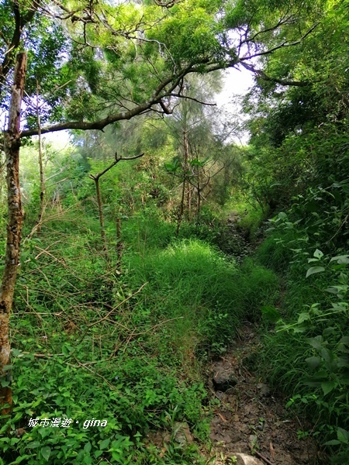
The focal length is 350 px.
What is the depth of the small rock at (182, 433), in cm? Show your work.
Edges: (183, 422), (183, 445)
True span: about 14.8 cm
Apparent span = 445 - 422 = 23 px
Distance from the camera = focal length * true span / apparent span = 350 * 14.8 / 23 = 225.2 cm
